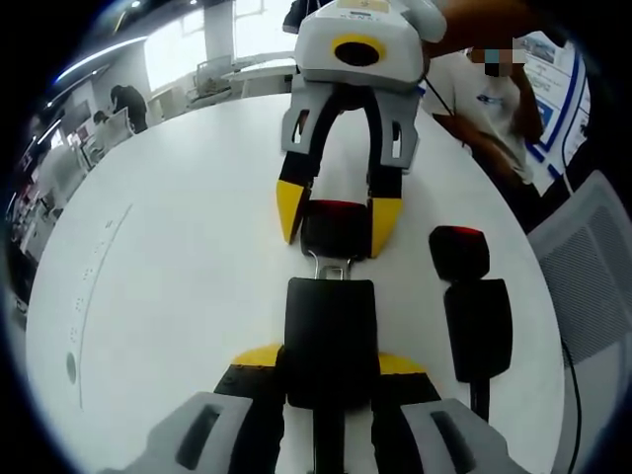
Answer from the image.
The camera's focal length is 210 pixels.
Measured from the camera, the surface at (356, 153) is 26 cm away.
Seen from the camera, of the surface at (178, 109) and the surface at (177, 280) the further one is the surface at (178, 109).
From the look of it, the surface at (467, 126) is 55 cm from the camera.
